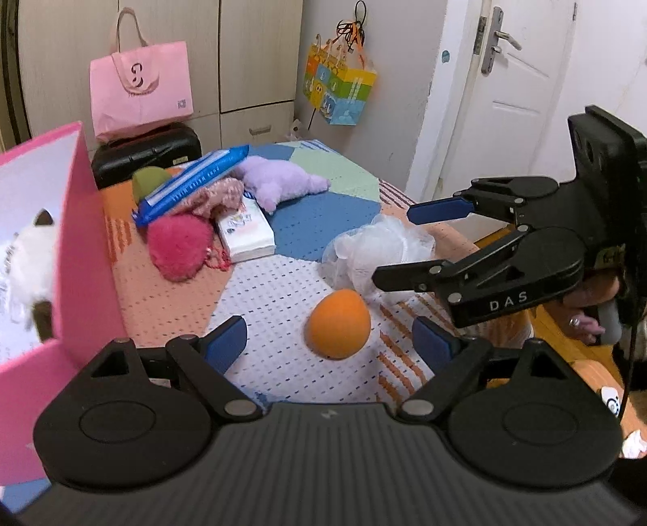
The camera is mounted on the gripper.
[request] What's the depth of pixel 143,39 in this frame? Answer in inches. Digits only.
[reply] 25.0
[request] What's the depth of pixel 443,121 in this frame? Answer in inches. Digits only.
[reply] 30.1
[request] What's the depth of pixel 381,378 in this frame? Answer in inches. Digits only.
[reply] 7.3
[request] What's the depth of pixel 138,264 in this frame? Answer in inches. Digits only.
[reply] 9.1
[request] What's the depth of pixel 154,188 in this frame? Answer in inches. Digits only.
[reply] 11.0
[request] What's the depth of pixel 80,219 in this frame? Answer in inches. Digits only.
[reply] 5.7
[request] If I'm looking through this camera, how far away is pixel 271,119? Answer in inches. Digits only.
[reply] 45.9
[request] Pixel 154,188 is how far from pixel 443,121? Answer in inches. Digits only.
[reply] 30.4
